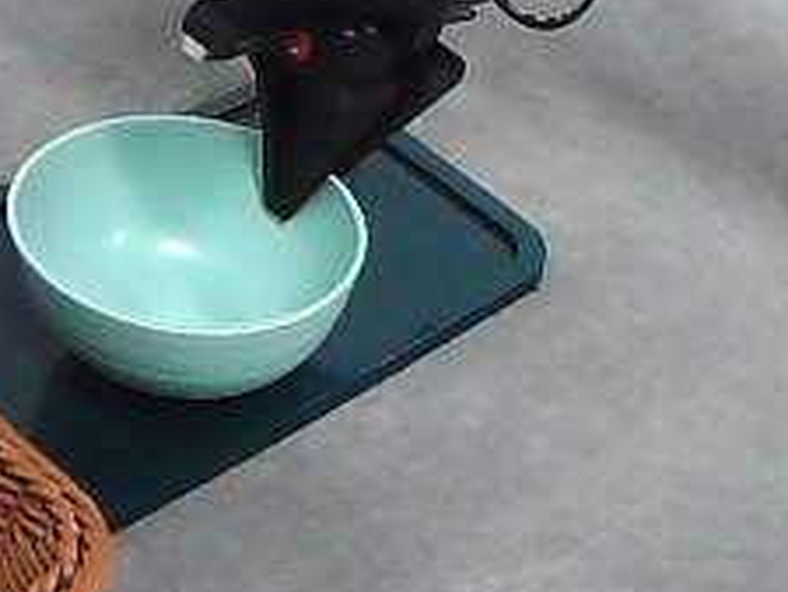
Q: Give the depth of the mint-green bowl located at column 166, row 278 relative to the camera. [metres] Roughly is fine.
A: 0.60 m
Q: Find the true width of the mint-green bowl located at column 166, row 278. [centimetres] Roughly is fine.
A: 12 cm
